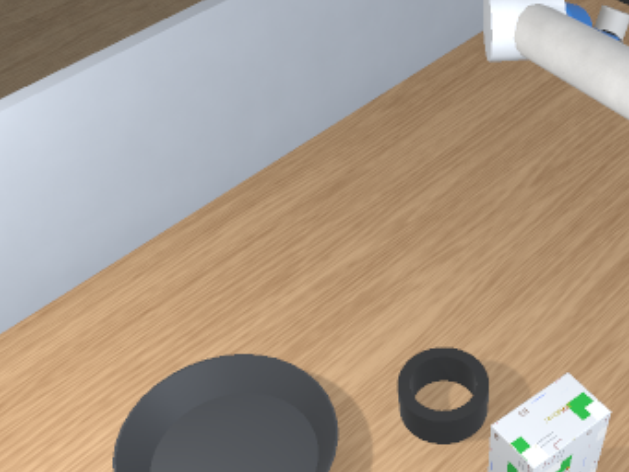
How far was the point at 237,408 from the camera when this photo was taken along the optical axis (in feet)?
3.309

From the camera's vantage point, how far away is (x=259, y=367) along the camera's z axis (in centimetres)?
101.1

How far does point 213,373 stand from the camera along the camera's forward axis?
1.017 meters

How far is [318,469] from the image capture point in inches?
36.49

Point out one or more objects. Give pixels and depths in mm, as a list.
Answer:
- pan (213, 469): 953 mm
